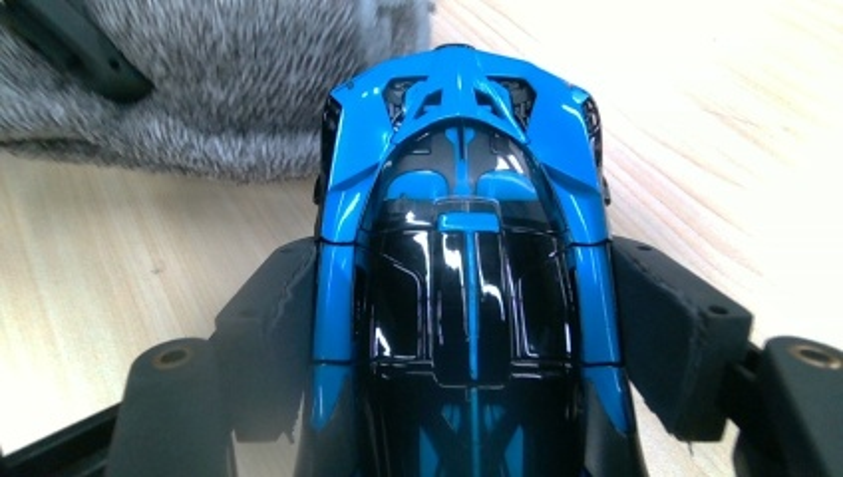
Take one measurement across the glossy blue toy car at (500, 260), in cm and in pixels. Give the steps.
True size ≈ 5.4 cm
Endpoints: (319, 260), (609, 260)
Size in the image = 609 - 319 = 290 px
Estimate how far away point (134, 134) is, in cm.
14.1
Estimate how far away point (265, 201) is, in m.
0.19
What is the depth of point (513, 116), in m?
0.09
